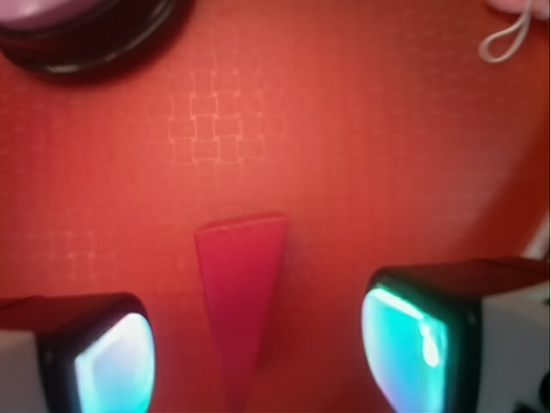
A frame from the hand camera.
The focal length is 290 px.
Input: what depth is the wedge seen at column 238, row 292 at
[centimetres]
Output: 7.9 centimetres
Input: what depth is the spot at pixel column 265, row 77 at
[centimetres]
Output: 10.8 centimetres
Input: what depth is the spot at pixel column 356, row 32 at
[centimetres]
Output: 10.8 centimetres
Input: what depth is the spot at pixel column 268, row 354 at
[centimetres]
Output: 10.6 centimetres
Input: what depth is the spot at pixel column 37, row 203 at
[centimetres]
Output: 10.6 centimetres
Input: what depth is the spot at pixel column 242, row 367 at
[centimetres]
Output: 8.0 centimetres
